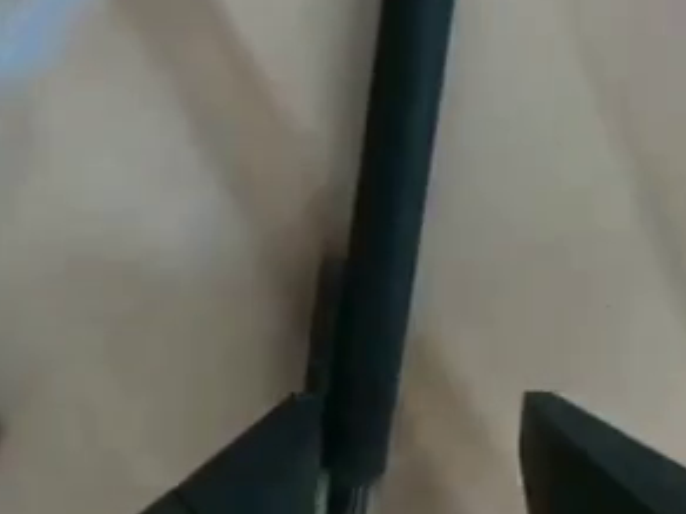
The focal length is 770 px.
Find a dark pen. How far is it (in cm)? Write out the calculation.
Position in the image: (391, 165)
Edges: (355, 201), (423, 211)
Size in pixels = √((423 − 355)² + (211 − 201)²) = 69 px
Real size ≈ 1.0 cm
Distance = focal length × real size / size in pixels = 770 × 1.0 / 69 = 11.2 cm
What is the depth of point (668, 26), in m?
0.12
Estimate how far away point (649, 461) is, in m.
0.08
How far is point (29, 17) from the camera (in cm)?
11.1
